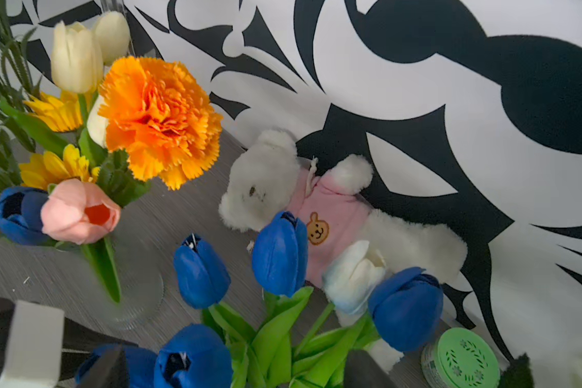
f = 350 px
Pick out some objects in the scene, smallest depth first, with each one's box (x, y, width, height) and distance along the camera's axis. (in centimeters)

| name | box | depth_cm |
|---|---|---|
| pink flower | [41, 179, 80, 65] | 17.5 |
| blue tulip | [368, 267, 75, 85] | 18.2 |
| blue tulip | [251, 211, 57, 86] | 18.8 |
| orange carnation flower | [99, 57, 122, 133] | 18.9 |
| blue tulip | [174, 233, 57, 77] | 21.0 |
| white tulip | [322, 241, 65, 74] | 21.3 |
| white tulip | [50, 22, 54, 72] | 23.3 |
| yellow flower | [24, 91, 72, 42] | 27.2 |
| yellow flower | [20, 145, 80, 45] | 28.3 |
| white teddy bear | [219, 129, 248, 242] | 43.4 |

